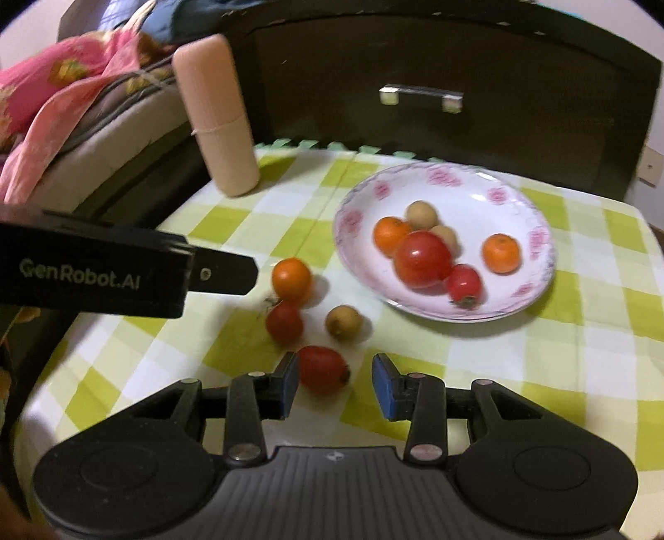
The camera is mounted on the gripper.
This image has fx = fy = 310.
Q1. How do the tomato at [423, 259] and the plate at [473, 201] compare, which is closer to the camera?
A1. tomato

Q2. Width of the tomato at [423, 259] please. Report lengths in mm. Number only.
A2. 39

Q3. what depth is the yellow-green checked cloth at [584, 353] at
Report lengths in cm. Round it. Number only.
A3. 17

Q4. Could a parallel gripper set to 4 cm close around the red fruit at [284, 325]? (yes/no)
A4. yes

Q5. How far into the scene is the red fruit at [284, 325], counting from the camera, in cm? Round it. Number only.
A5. 20

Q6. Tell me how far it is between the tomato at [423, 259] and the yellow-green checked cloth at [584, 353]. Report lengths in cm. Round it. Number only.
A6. 15

